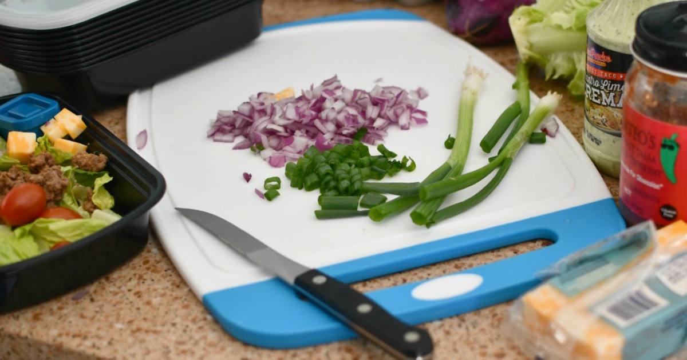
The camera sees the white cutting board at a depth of 0.71 meters.
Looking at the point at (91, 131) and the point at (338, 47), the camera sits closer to the point at (91, 131).
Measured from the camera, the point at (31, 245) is 0.69 meters away.
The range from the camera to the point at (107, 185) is 0.76 meters.
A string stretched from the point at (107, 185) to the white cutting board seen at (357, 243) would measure 0.18 meters.
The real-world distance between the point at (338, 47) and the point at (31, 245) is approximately 0.35 meters.
